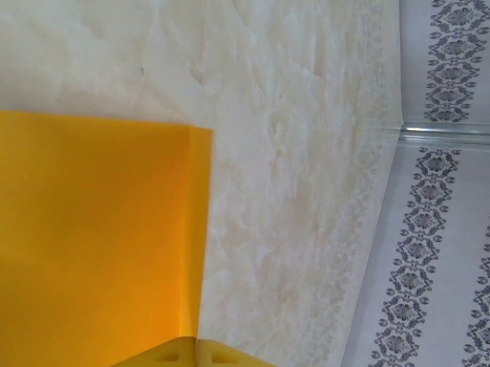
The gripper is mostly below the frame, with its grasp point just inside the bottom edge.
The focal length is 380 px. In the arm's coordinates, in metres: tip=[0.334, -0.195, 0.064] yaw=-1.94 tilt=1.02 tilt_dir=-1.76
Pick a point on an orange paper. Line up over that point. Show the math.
Orange paper: pixel (82, 210)
Going straight down, the gripper lands at: (67, 305)
Error right in the image ≈ 0.008 m
Error up in the image ≈ 0.028 m
Image right, in the arm's axes = (cos(yaw), sin(yaw)) = (cos(-1.94), sin(-1.94)) = (-0.361, -0.933)
Image up, in the arm's axes = (-sin(yaw), cos(yaw)) = (0.933, -0.361)
Move = error right × image right + error up × image up = 0.008 × (-0.361, -0.933) + 0.028 × (0.933, -0.361) = (0.023, -0.018) m
Goal = tip + move = (0.334, -0.195) + (0.023, -0.018) = (0.357, -0.213) m
Distance to move = √(0.023² + (-0.018)²) = 0.029 m
Lined up to begin with (within 0.02 m)? 0.029 ≥ 0.02, so no
